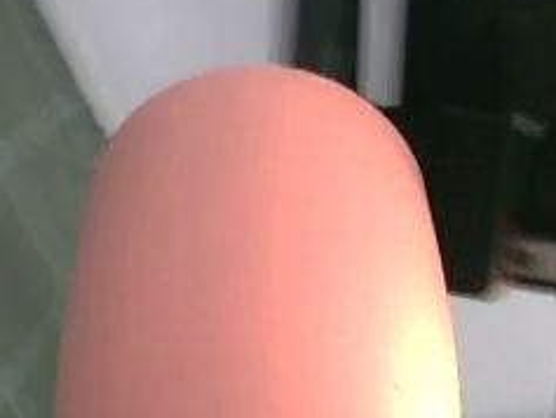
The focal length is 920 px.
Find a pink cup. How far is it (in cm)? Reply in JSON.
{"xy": [247, 369], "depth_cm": 12.0}
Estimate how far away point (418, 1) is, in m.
0.246
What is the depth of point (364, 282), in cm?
13.5
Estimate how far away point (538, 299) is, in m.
0.828
